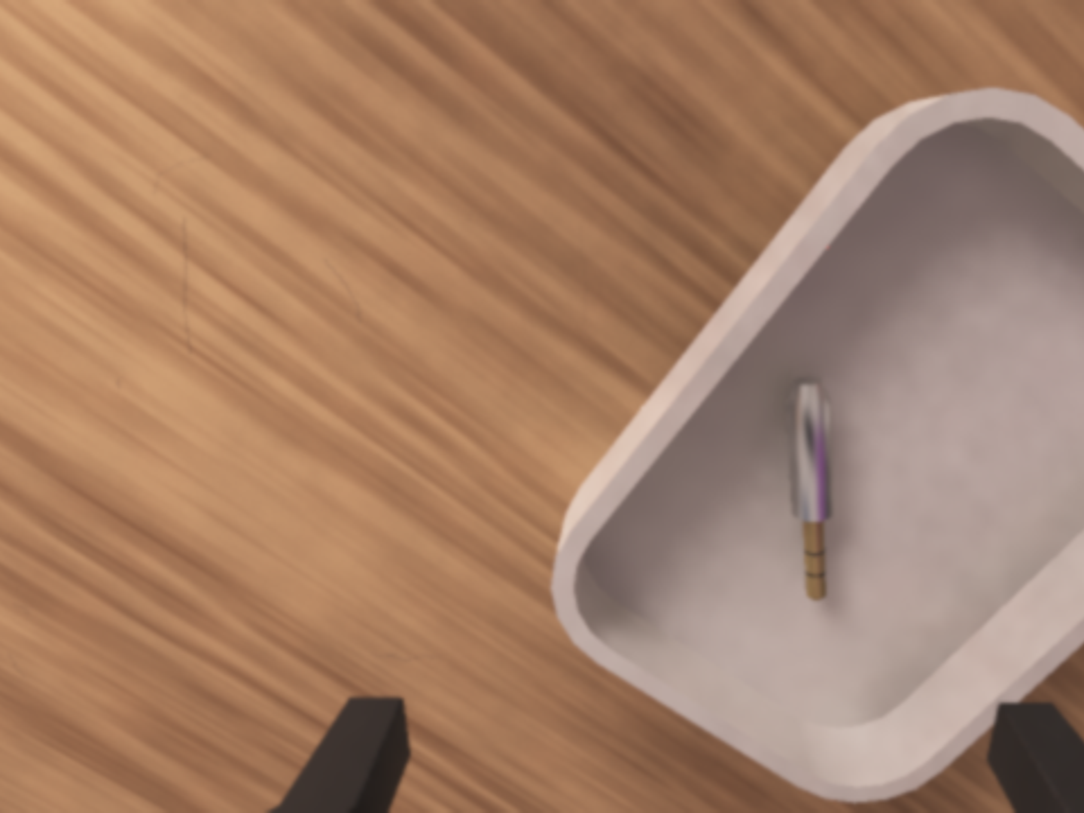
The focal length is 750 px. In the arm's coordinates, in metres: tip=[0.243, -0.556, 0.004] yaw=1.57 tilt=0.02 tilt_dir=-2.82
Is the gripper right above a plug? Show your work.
Plug: at (811, 473)
Spot straight below the gripper: (680, 486)
Offset right in the picture ≈ 0.037 m
Offset up in the picture ≈ 0.011 m
Picture right, in the arm's axes = (cos(yaw), sin(yaw)) = (cos(1.57), sin(1.57)) = (0.001, 1.000)
Picture up, in the arm's axes = (-sin(yaw), cos(yaw)) = (-1.000, 0.001)
Move = offset right · picture right + offset up · picture up = 0.037 · (0.001, 1.000) + 0.011 · (-1.000, 0.001) = (-0.011, 0.037) m
Target = tip + move = (0.243, -0.556) + (-0.011, 0.037) = (0.232, -0.519) m
Distance to move = √((-0.011)² + 0.037²) = 0.039 m
Lined up (within 0.02 m)? 0.039 ≥ 0.02, so no
